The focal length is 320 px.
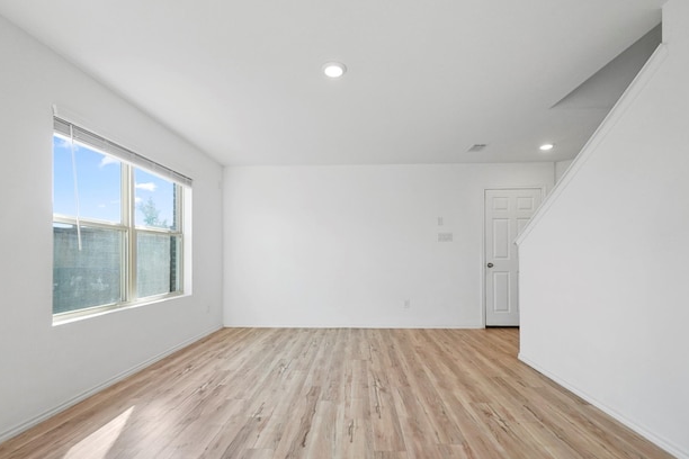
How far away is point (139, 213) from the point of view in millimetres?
3211

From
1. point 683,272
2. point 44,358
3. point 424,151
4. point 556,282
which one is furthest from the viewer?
point 424,151

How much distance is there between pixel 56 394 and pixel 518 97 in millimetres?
4184

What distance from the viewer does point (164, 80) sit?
244cm

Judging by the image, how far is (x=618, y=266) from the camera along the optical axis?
82.1 inches

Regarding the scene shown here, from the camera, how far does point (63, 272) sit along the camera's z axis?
7.68ft

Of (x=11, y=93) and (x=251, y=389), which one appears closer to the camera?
(x=11, y=93)

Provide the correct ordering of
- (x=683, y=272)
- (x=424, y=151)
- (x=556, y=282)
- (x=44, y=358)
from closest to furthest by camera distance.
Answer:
(x=683, y=272) < (x=44, y=358) < (x=556, y=282) < (x=424, y=151)

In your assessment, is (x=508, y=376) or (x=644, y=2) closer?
(x=644, y=2)

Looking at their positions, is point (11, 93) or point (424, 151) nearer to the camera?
point (11, 93)

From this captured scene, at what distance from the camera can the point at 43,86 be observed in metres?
2.08

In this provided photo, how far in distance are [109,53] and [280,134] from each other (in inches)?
67.3

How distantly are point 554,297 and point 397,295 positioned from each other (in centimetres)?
230

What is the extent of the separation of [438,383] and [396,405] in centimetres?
59

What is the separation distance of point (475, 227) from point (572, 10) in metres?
3.41

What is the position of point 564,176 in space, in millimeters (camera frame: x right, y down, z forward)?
(1817, -440, 2607)

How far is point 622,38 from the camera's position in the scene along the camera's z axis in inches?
78.6

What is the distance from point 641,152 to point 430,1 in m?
1.54

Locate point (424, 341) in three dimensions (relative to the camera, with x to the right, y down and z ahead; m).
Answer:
(1.03, 1.43, 4.03)

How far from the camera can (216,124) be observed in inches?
130

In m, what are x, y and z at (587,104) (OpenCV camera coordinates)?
(2.30, -1.19, 3.00)

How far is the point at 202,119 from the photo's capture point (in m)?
3.19

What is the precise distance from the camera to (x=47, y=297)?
2.09m
